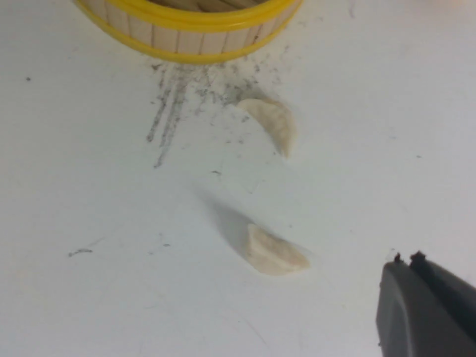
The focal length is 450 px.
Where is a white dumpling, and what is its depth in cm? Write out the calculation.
Position in the image: (269, 112)
Edges: (254, 98), (294, 141)
Span in pixels = sqrt((294 - 254)^2 + (141 - 98)^2) = 59 px
True span ≈ 4.8 cm
Depth = focal length * true span / span in pixels = 450 * 4.8 / 59 = 36.6 cm
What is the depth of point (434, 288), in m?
0.095
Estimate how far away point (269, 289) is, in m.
0.358
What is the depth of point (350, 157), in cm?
39.0
